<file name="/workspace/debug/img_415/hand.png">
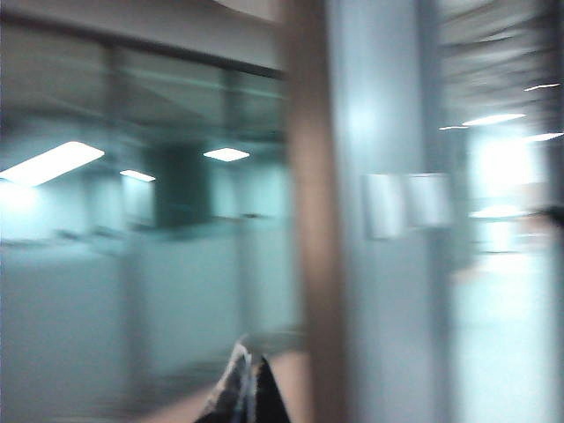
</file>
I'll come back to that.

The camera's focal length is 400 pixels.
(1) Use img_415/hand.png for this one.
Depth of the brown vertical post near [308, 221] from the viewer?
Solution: 0.55 meters
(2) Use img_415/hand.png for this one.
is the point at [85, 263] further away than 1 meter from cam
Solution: yes
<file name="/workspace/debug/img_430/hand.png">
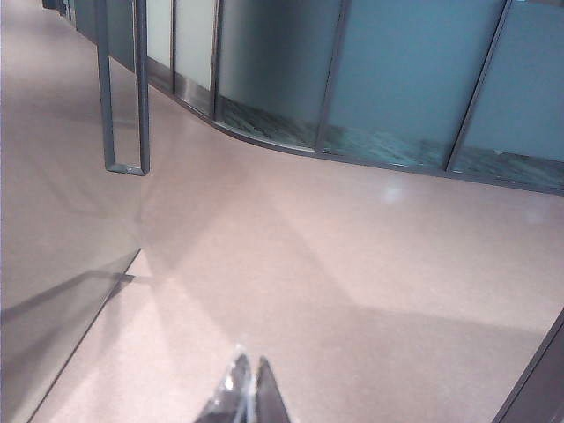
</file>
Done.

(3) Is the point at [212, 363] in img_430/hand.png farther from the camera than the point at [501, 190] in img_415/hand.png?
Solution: no
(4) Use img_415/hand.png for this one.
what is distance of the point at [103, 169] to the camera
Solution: 2.77 meters
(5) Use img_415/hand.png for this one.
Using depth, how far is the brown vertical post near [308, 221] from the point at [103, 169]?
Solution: 2.59 meters
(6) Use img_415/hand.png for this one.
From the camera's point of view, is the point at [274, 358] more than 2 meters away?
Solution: yes
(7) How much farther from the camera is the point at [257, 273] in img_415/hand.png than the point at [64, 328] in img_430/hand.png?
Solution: 2.53 meters
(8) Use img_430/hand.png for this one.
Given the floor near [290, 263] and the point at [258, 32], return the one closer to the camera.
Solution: the floor near [290, 263]
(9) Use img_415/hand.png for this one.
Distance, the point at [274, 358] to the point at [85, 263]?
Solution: 1.72 meters
